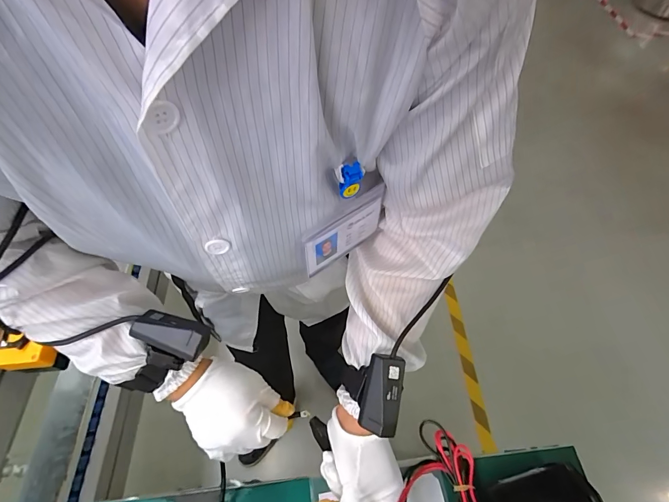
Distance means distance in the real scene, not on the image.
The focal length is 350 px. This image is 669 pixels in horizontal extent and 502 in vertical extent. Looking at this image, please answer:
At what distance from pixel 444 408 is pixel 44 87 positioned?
131.0cm

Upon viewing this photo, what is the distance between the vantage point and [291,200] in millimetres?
273

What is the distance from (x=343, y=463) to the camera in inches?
14.16

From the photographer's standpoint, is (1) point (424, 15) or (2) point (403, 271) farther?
(2) point (403, 271)

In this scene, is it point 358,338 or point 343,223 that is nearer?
point 343,223

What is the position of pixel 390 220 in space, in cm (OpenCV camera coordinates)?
(5.8, -3.1, 36.1)

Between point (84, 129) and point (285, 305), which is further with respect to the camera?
point (285, 305)

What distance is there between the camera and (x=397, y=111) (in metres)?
0.224

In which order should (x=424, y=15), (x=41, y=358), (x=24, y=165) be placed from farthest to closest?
(x=41, y=358) → (x=24, y=165) → (x=424, y=15)

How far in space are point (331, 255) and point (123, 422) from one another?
2.661 feet

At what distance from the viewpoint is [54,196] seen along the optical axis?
225mm

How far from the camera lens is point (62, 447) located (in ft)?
2.656

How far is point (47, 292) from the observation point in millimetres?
320

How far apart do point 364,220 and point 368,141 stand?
103 mm

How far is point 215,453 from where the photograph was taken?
38.1 cm

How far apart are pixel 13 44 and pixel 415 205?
10.67 inches

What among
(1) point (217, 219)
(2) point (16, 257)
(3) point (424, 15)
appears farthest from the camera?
(2) point (16, 257)

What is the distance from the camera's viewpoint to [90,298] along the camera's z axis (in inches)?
13.36

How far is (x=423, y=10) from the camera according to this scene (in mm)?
174

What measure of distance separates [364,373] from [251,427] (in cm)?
13.0

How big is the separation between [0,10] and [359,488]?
16.86 inches

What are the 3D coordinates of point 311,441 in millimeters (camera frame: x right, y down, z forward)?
(-72, 592, 1086)

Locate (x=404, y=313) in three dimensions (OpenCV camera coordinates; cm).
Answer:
(7.3, 6.5, 36.3)
